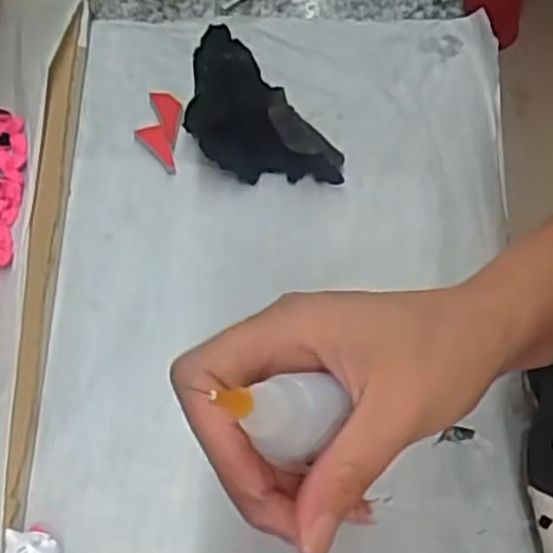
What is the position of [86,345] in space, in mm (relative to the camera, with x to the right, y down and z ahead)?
(-95, 35, 386)

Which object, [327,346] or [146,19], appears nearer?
[327,346]

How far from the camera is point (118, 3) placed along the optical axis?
0.50 m

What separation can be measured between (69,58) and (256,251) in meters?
0.16

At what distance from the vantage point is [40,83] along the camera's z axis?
421 mm

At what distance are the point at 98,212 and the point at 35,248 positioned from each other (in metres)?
0.04

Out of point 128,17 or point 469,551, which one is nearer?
point 469,551

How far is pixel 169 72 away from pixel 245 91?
0.06 m

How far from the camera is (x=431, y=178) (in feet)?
1.42

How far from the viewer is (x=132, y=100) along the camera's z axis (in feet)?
1.53

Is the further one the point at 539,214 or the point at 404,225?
the point at 539,214

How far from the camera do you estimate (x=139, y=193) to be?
1.424ft

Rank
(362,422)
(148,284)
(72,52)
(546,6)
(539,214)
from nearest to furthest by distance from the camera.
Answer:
(362,422), (148,284), (72,52), (546,6), (539,214)

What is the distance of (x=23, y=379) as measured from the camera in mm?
367

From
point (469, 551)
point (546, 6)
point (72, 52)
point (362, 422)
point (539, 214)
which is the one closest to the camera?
point (362, 422)

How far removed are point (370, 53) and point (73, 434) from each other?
0.28 m

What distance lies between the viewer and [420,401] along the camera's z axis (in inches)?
8.83

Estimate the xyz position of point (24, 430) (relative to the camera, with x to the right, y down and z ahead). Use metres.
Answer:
(-0.116, 0.071, 0.355)

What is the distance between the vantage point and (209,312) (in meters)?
0.40

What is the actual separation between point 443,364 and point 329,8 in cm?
33.0

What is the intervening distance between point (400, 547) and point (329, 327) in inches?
6.23

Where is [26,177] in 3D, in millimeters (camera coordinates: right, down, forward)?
(-131, -51, 414)

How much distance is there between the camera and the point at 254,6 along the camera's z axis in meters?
0.50
